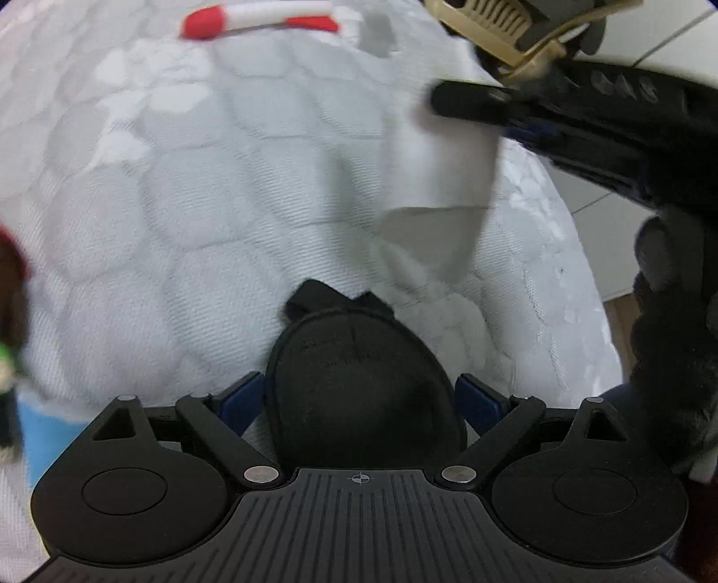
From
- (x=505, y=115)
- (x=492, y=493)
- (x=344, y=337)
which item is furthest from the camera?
(x=344, y=337)

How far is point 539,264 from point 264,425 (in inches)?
12.30

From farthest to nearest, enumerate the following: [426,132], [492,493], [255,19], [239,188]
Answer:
1. [255,19]
2. [239,188]
3. [426,132]
4. [492,493]

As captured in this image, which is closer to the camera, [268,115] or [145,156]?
[145,156]

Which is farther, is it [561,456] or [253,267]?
[253,267]

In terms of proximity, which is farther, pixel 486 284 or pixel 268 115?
pixel 486 284

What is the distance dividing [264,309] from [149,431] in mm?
122

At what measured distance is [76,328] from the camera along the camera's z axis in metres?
0.14

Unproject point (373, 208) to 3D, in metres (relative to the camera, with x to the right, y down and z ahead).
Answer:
(0.010, -0.065, 0.244)

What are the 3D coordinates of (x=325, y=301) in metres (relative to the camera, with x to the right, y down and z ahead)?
(-0.020, 0.003, 0.188)

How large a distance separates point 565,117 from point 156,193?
0.710ft

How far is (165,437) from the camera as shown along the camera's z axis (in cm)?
7.8

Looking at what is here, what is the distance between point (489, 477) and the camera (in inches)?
2.42

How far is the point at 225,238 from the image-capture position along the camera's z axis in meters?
0.19

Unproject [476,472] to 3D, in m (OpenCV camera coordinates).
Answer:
(0.025, 0.037, 0.062)

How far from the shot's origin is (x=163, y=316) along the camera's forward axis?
0.16 m

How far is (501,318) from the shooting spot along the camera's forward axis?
0.898 ft

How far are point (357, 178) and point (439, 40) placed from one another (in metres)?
0.37

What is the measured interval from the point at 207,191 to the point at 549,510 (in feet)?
0.74

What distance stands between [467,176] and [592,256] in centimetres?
125.1

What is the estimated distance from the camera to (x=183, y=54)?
206mm

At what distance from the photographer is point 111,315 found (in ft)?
0.48

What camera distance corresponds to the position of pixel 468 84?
0.388ft
